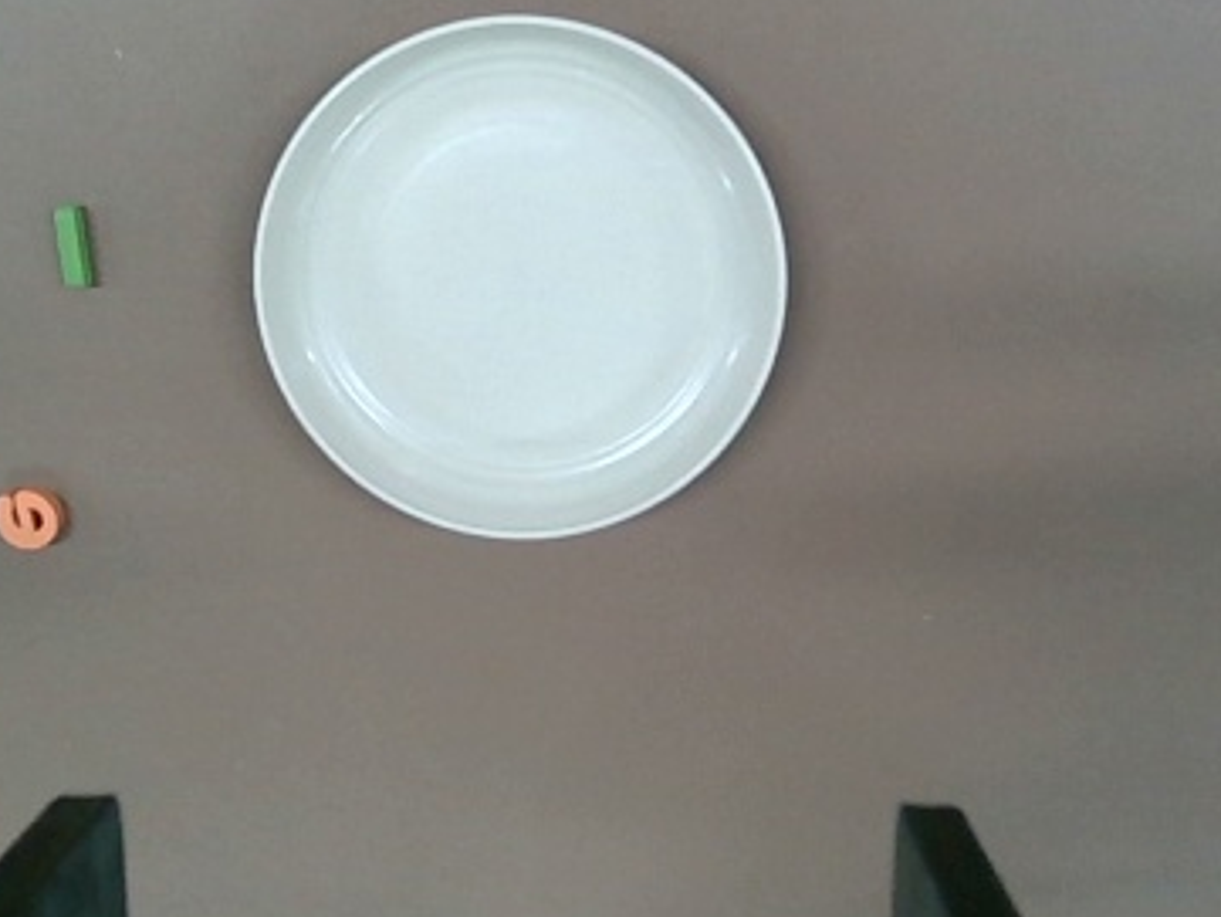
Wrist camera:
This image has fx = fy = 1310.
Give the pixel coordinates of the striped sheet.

not in view

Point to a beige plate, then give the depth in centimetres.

(522,275), 51.0 cm

